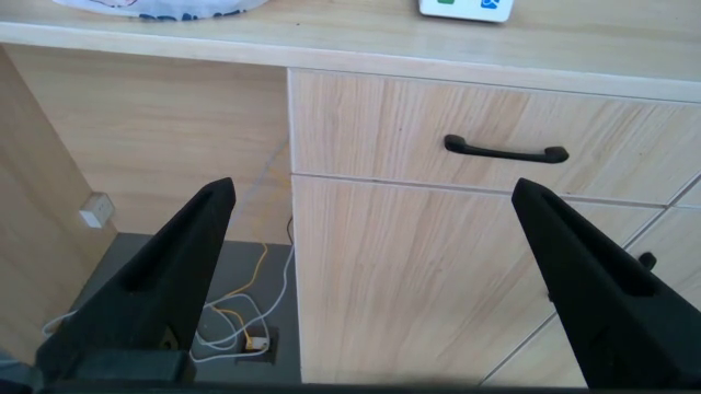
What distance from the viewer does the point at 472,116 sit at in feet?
1.165

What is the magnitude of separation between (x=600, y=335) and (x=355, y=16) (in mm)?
365

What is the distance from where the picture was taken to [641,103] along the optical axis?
34.1cm

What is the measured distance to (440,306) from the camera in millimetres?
644

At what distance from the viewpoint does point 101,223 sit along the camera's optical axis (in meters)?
1.188

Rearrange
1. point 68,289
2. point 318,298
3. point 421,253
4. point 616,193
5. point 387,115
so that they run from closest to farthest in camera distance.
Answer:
point 387,115 < point 616,193 < point 421,253 < point 318,298 < point 68,289

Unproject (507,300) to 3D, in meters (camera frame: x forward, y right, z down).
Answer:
(0.620, 0.273, 0.164)

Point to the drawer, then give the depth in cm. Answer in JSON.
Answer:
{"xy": [493, 120], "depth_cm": 36.0}

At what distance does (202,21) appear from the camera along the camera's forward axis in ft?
1.081

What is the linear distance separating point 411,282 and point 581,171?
0.987 feet

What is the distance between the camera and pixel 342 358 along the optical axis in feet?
2.698

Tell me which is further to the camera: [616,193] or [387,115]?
[616,193]

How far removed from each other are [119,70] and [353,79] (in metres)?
0.815

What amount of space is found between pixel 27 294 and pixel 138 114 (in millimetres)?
578

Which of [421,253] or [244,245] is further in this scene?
[244,245]

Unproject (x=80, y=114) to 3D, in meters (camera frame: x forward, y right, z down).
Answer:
(0.968, -0.733, -0.250)

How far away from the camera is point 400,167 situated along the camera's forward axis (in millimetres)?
414

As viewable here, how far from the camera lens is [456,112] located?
35.2 cm
